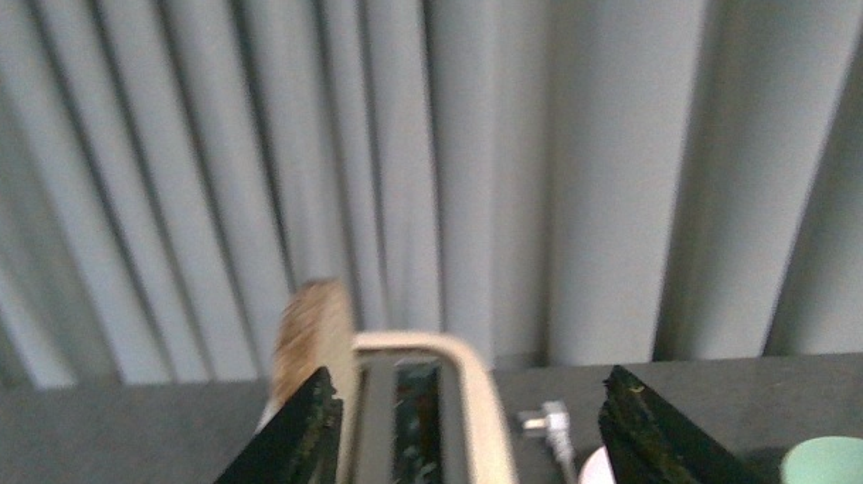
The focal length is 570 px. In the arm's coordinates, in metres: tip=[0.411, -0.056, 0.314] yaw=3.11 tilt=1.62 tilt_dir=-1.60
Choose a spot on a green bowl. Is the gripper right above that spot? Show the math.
Green bowl: at (824, 467)
Going straight down, the gripper lands: below the image
Error right in the image ≈ 0.272 m
Error up in the image ≈ 0.209 m
Image right, in the arm's axes = (cos(yaw), sin(yaw)) = (cos(3.11), sin(3.11)) = (-1.000, 0.032)
Image up, in the arm's axes = (-sin(yaw), cos(yaw)) = (-0.032, -1.000)
Move = error right × image right + error up × image up = 0.272 × (-1.000, 0.032) + 0.209 × (-0.032, -1.000) = (-0.279, -0.200) m
Target = tip + move = (0.411, -0.056) + (-0.279, -0.200) = (0.132, -0.256) m
Distance to move = √((-0.279)² + (-0.200)²) = 0.343 m
Lined up (within 0.02 m)? 0.343 ≥ 0.02, so no
